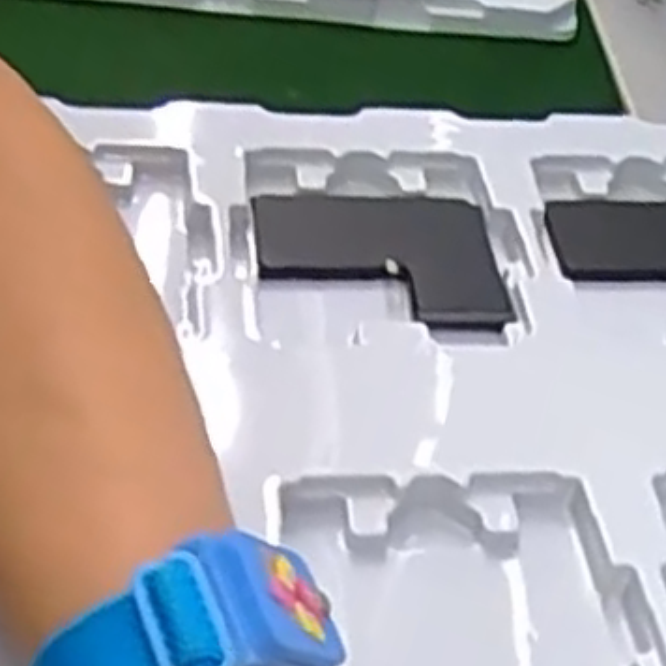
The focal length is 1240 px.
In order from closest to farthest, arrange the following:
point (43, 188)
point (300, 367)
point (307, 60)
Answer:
1. point (43, 188)
2. point (300, 367)
3. point (307, 60)

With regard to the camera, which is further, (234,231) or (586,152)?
(586,152)

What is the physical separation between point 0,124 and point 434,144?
0.178 metres

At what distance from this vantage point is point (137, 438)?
0.841 feet

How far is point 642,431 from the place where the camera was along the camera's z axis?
34.9cm

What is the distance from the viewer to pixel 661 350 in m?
0.379

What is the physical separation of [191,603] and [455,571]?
0.117 meters

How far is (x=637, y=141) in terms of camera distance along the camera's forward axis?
448mm

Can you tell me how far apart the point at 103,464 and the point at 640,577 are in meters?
0.144

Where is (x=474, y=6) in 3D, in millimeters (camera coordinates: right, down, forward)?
(60, -138, 520)

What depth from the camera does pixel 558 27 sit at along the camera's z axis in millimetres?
521

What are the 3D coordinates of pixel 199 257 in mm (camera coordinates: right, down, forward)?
(-43, -24, 393)

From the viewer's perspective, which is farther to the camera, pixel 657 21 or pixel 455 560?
pixel 657 21

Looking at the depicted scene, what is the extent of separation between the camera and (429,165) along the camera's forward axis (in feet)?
1.415

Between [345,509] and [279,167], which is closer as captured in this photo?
[345,509]

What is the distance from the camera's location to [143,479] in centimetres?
25.2

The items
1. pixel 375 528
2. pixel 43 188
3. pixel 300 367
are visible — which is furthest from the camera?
pixel 300 367

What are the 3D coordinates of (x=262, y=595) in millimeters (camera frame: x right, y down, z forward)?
(-13, 48, 227)

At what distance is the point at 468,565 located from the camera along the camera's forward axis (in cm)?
32.6

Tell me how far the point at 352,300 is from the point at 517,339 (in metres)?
0.052

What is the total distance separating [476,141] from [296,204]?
7.2cm

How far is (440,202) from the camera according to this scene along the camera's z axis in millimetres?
424

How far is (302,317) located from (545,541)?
0.343 ft
